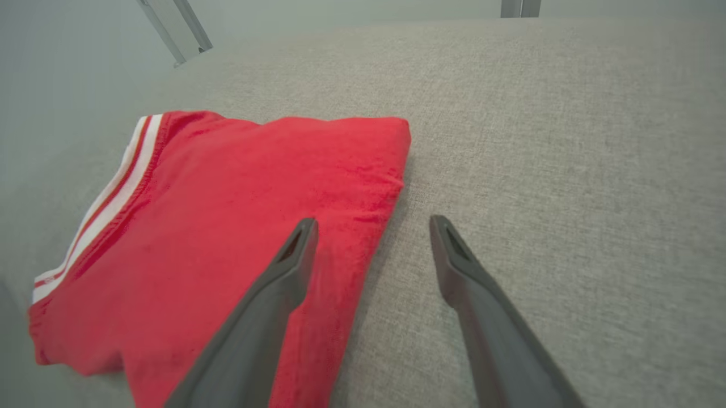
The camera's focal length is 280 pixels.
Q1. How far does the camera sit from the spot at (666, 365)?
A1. Its depth is about 87 mm.

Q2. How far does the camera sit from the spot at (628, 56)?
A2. Its depth is about 192 mm.

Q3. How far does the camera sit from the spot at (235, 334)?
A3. Its depth is about 63 mm.

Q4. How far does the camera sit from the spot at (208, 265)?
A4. Its depth is about 126 mm.

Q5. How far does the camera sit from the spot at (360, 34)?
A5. Its depth is about 347 mm.

